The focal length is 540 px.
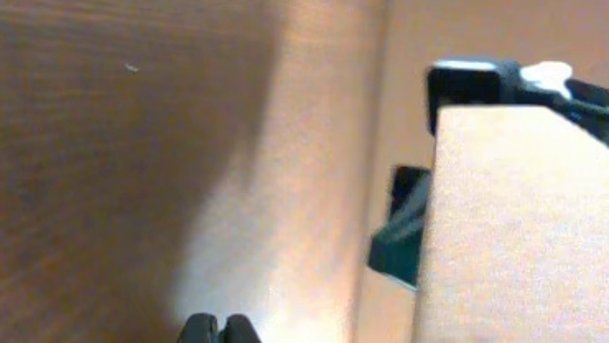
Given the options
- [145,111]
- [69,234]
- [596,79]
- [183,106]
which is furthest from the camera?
[596,79]

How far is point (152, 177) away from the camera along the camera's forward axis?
0.188m

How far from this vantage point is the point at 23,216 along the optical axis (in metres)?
0.127

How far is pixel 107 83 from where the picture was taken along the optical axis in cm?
15.3

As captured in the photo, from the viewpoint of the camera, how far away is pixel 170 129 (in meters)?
0.196

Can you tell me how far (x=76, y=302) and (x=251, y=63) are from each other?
15.2 centimetres

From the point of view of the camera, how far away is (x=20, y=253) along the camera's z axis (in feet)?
0.419

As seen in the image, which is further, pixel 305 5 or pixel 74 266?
pixel 305 5

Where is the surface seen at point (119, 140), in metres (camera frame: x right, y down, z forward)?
(-0.059, -0.010, 0.164)

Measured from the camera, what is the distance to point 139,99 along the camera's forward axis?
172 millimetres

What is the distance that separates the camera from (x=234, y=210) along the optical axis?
0.899 feet

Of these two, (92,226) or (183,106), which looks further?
(183,106)

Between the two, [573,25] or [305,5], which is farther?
[573,25]

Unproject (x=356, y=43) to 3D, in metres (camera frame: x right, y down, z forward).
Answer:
(0.051, -0.130, 0.552)

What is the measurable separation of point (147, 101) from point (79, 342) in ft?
0.263

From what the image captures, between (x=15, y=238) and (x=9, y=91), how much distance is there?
3.7cm

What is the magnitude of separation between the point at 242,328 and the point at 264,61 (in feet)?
0.713

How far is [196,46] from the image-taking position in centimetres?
20.7

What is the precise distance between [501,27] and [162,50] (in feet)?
2.232

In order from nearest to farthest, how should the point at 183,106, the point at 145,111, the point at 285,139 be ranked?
the point at 145,111, the point at 183,106, the point at 285,139

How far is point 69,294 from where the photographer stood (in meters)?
0.150

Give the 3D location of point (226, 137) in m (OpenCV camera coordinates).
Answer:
(-0.037, -0.016, 0.249)

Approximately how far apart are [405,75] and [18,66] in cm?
72.6
